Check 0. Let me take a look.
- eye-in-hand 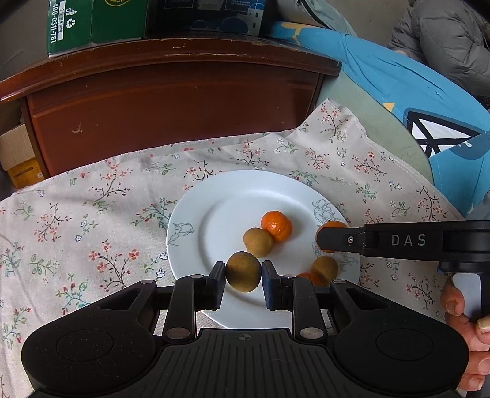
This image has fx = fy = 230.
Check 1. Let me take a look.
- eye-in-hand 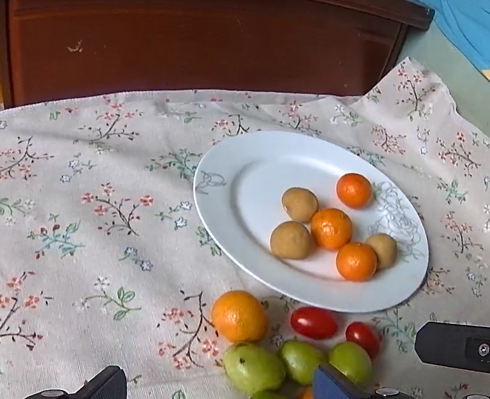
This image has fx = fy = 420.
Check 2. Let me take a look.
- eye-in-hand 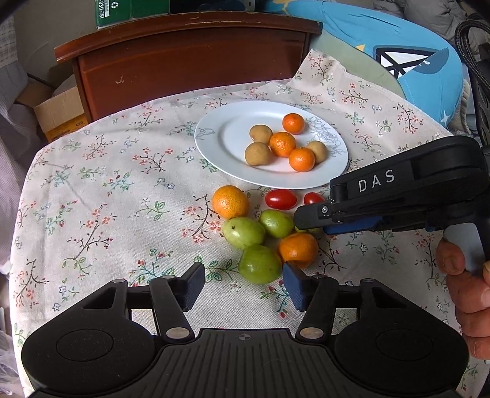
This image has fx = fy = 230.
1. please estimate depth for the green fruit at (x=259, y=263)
16.0 cm
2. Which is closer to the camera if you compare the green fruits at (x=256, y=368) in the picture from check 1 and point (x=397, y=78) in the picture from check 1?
The green fruits at (x=256, y=368) in the picture from check 1
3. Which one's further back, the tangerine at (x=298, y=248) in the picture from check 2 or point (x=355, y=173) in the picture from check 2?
The tangerine at (x=298, y=248) in the picture from check 2
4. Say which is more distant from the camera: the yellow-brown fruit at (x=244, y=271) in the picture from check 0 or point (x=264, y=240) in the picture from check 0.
Point (x=264, y=240) in the picture from check 0
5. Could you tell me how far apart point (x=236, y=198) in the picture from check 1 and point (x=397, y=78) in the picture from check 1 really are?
27.0 cm
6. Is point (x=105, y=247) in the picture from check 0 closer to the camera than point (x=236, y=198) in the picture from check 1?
Yep
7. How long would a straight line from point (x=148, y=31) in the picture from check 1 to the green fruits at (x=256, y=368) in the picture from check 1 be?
31.5 cm
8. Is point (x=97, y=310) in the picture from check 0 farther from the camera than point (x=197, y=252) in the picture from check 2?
Nope
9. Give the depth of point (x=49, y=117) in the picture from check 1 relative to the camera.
36.4 cm
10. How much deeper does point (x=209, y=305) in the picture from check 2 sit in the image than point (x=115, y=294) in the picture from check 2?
8.2 cm
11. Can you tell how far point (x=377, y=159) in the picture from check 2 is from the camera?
28.6 cm
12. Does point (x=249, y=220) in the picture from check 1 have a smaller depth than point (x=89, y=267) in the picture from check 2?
Nope
